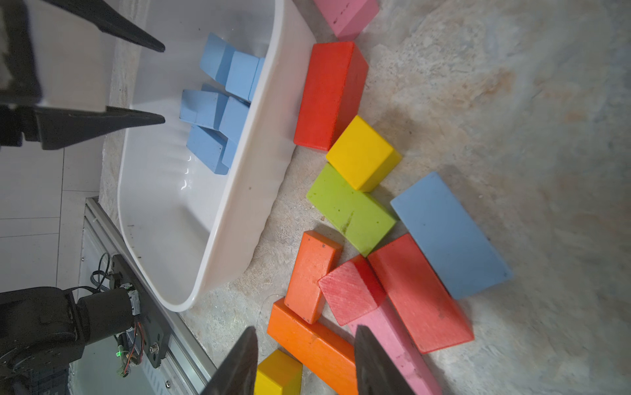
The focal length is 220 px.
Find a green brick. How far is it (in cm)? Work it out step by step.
Location: (349, 207)
Edge pixels: (318, 176), (381, 239)
Size in the image = √((381 - 318)² + (239 - 176)²) = 89 px
True size ≈ 5.9 cm
Distance = focal length · true size / size in the image = 220 · 5.9 / 89 = 14.6 cm
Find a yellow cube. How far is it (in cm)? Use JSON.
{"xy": [362, 157], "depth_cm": 12.9}
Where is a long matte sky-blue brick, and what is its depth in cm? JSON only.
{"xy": [470, 266], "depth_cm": 11.6}
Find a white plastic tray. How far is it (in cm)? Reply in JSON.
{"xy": [194, 216], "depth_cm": 26.9}
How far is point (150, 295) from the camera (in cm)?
34.7
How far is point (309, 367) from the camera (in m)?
0.173
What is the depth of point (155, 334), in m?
0.322
